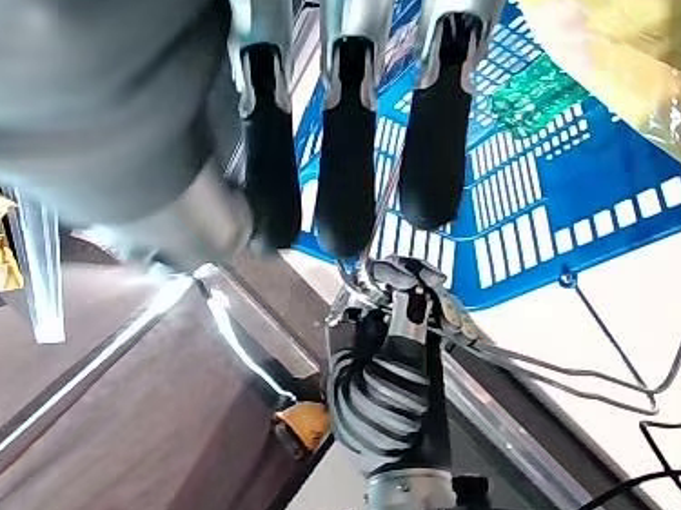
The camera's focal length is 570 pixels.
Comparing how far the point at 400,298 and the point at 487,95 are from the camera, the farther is the point at 487,95.
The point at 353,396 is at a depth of 37.4 cm.
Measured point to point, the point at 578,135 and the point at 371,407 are 37.7 cm apart.
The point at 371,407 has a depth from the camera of 37.2 cm.
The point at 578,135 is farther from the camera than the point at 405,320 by 22.3 cm.
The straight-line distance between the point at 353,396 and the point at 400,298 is 6.9 cm.
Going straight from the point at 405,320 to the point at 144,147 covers 30.7 cm.
